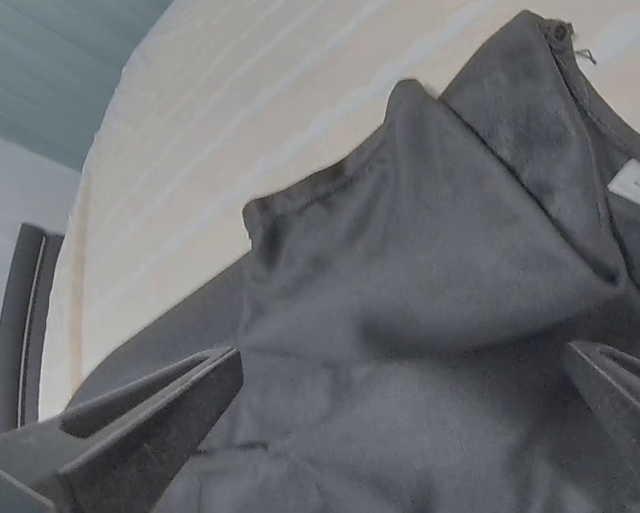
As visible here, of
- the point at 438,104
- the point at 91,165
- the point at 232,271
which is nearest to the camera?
the point at 438,104

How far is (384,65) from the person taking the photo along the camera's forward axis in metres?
0.199

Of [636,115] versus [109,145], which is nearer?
[636,115]

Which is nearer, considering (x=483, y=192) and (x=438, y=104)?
(x=483, y=192)

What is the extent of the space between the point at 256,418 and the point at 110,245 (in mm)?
450

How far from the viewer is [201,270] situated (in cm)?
29.5

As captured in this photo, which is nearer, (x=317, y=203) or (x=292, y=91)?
(x=317, y=203)

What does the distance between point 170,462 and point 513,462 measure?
10.3 centimetres

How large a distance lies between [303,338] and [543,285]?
11.5 cm

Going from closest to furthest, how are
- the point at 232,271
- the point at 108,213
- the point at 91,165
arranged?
the point at 232,271
the point at 108,213
the point at 91,165

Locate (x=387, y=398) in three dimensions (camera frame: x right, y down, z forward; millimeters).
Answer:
(27, 61, 148)

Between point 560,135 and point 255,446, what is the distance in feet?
0.702

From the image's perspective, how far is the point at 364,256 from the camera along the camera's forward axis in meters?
0.168

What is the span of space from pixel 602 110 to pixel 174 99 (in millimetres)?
556

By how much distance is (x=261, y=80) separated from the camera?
311 mm

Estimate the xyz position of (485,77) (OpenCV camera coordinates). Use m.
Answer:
(0.074, -0.080, 0.135)

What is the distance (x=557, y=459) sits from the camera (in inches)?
3.71

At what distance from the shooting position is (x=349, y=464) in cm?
14.8

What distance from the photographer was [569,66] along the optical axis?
113mm

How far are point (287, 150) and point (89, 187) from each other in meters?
0.834

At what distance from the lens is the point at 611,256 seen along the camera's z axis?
0.091 m

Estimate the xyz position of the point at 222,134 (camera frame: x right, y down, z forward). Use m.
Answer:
(-0.099, -0.115, 0.334)

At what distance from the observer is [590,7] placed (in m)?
0.108
